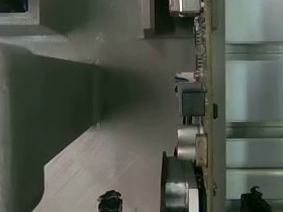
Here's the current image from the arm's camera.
Find the real distance, not the image one, between the point at 65,10 and the point at 227,150. Give it in cm. Answer in JSON.
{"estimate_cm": 10.5}
What's the 3D distance the point at 60,28 to the point at 2,177 in cm? Answer in JSON.
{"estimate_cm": 13.4}
Tell me the distance between the point at 144,71 and the point at 228,104. Give it in cm. Answer in JSON.
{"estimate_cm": 4.6}
does the camera sit more than 8.3 cm from the point at 144,71
Answer in JSON.
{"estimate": true}
Could you estimate how far the point at 236,137 is from the camera in cm? Answer in JSON.
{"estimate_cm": 20.2}
Need to know the nearer one: the point at 2,177 or the point at 65,10. Answer in JSON.
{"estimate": "point at 2,177"}
Give the depth of the point at 60,28 relative to the camera. Give it in cm. Answer in JSON.
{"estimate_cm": 18.2}
